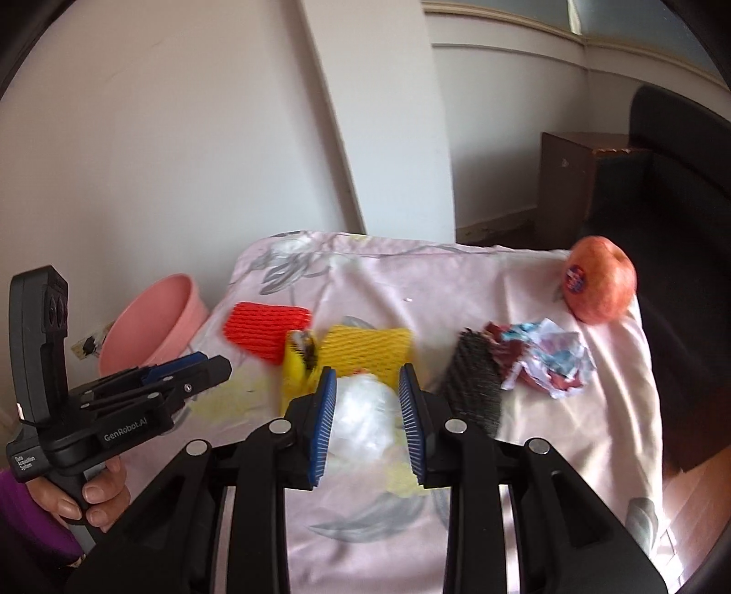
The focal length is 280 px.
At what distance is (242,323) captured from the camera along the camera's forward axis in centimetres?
28.9

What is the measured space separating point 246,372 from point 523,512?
275mm

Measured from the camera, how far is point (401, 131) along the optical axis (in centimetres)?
60.0

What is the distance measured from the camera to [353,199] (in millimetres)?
803

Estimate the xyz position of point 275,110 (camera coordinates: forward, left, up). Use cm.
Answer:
(57.7, 23.8, 49.0)

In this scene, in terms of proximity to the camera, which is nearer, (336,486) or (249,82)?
(336,486)

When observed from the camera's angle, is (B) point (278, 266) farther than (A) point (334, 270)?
Yes

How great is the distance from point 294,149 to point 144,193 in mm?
466

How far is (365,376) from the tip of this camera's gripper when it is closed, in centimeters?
6.0

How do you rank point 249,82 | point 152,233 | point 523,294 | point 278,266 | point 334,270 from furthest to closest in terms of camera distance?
point 152,233
point 249,82
point 278,266
point 334,270
point 523,294

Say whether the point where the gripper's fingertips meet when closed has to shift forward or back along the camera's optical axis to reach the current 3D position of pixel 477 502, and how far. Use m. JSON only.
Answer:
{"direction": "back", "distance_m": 0.080}

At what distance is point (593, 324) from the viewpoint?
0.20 m

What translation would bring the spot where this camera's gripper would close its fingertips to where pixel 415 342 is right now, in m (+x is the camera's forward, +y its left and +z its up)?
(0.119, -0.042, -0.002)

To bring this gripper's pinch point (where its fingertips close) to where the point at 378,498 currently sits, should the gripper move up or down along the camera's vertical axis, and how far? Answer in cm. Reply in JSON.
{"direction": "down", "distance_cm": 10.2}

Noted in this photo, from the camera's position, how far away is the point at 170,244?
703 millimetres

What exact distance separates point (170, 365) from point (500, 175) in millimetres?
1262

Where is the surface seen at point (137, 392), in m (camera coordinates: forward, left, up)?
(0.108, 0.124, -0.050)

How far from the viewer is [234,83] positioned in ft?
1.61

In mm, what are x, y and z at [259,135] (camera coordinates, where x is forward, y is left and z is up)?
(607, 283, 435)

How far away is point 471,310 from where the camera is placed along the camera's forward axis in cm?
26.6

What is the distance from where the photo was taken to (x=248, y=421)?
0.22 meters

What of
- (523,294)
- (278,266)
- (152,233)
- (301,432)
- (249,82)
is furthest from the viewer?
(152,233)

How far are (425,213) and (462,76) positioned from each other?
0.57 metres

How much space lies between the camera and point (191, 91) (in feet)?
1.50

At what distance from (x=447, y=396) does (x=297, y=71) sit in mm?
770

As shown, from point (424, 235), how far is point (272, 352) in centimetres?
65.9

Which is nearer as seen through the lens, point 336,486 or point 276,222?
point 336,486
